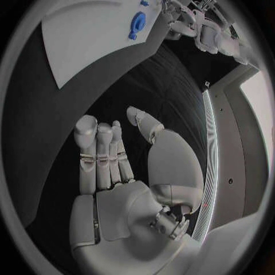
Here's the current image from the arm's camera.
(1) whats closer to the camera pixel x=78, y=91 or pixel x=111, y=114
Solution: Pixel x=78, y=91
(2) Which object, pixel x=177, y=96 or pixel x=158, y=98, has more distance to the camera?
Solution: Pixel x=177, y=96
(3) Give me the depth of pixel x=169, y=122.
Solution: 827 millimeters
(4) What's the camera's distance to pixel x=170, y=109?
Solution: 886 millimeters
(5) Along the viewing direction, how far away is pixel x=142, y=163?
Solution: 587 millimeters
